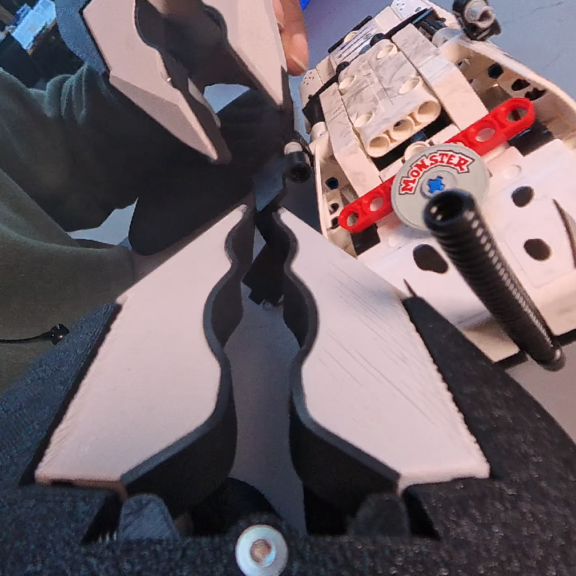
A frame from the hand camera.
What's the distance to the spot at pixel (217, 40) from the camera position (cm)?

21.6 centimeters

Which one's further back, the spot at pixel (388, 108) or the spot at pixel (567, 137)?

the spot at pixel (388, 108)

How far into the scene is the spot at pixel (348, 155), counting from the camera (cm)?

13.7 centimeters

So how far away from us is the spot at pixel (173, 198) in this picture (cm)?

37.7 centimeters

